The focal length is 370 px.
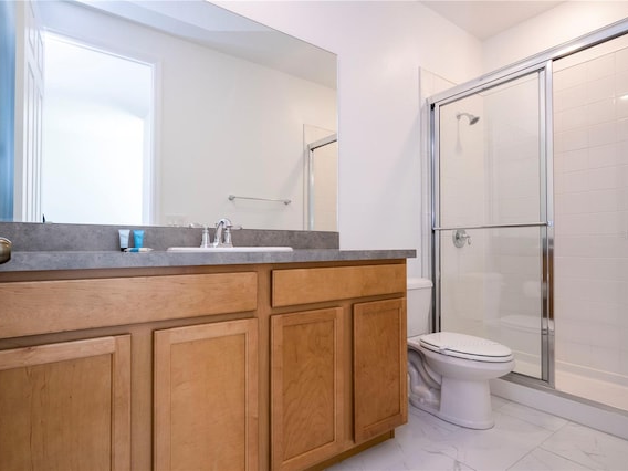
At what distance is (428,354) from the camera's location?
1925 mm

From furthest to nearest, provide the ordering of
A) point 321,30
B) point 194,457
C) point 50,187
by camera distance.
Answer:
1. point 321,30
2. point 50,187
3. point 194,457

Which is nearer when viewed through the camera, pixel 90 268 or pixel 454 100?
pixel 90 268

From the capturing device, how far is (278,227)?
6.25 ft

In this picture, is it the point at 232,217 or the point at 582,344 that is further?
the point at 582,344

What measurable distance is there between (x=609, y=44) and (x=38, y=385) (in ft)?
11.3

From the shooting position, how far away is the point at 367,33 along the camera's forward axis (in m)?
2.28

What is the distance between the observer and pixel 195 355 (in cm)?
106

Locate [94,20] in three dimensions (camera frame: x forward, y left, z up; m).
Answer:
(1.43, 0.86, 0.84)

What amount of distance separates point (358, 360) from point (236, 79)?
1416 millimetres

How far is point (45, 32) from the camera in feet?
4.41

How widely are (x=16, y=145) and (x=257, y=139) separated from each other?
98 cm

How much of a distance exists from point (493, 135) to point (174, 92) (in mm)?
2050

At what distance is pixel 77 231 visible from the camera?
1350 millimetres

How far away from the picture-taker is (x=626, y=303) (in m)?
2.40

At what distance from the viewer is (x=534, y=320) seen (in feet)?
7.45

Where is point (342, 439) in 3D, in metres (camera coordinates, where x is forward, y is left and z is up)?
(1.40, -0.11, -0.77)

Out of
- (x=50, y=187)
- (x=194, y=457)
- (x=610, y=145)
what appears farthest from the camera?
(x=610, y=145)

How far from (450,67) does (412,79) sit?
0.50m

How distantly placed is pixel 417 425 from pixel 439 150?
1.77 metres

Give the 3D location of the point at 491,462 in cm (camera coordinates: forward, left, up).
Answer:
(154, -73, -93)

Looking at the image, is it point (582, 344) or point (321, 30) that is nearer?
point (321, 30)

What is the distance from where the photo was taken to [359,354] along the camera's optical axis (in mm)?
1443
